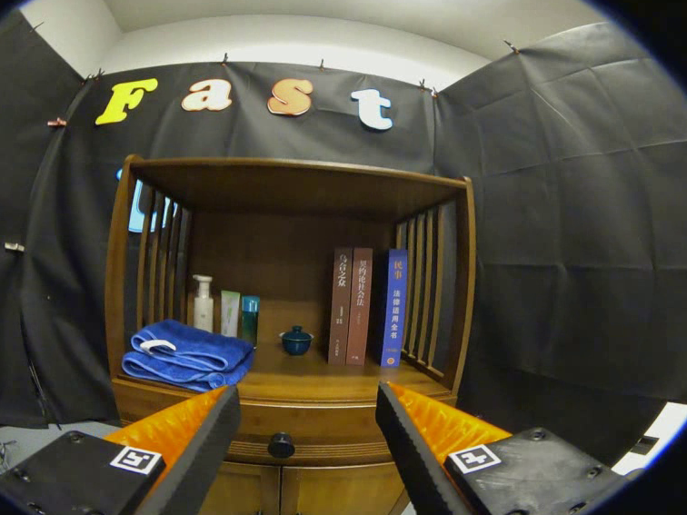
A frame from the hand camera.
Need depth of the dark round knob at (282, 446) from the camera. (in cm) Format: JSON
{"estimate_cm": 31.9}
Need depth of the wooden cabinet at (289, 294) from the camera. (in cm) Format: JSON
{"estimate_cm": 70.8}
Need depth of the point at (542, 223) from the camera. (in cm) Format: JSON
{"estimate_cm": 77.7}
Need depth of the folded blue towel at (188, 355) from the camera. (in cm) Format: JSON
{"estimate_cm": 37.4}
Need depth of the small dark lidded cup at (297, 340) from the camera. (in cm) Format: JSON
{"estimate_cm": 58.3}
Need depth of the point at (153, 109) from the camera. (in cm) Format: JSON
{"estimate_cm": 97.5}
